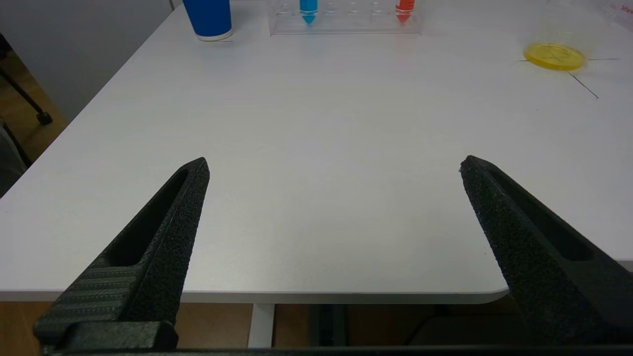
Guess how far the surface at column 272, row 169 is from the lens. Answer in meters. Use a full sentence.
The surface at column 272, row 169 appears at a camera distance of 0.322 m.
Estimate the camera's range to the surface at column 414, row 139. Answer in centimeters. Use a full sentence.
The distance from the camera to the surface at column 414, row 139 is 34.7 cm.
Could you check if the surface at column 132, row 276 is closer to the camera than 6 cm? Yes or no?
no
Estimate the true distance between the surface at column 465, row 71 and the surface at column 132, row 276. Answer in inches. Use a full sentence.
The surface at column 465, row 71 and the surface at column 132, row 276 sit about 18.3 in from each other.
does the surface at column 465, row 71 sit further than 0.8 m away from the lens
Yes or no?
no
